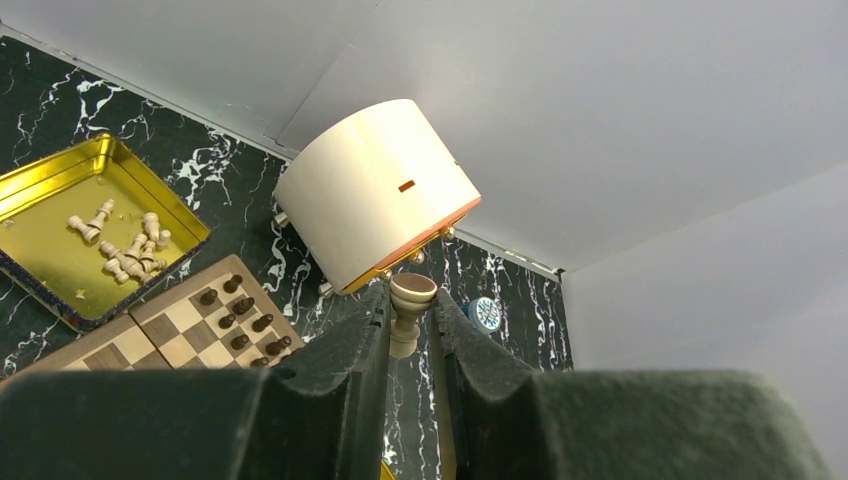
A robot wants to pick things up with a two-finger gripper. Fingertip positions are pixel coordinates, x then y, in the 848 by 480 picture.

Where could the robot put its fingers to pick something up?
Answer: [[72, 248], [113, 194]]

